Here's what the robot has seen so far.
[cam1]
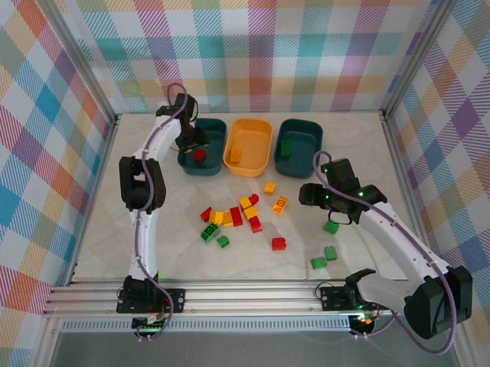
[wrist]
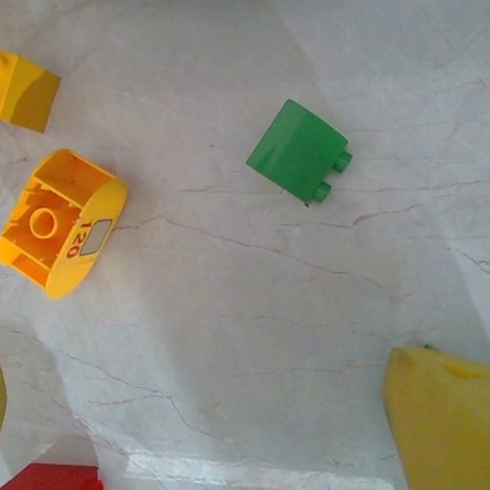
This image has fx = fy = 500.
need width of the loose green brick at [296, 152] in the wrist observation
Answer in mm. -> 32 mm
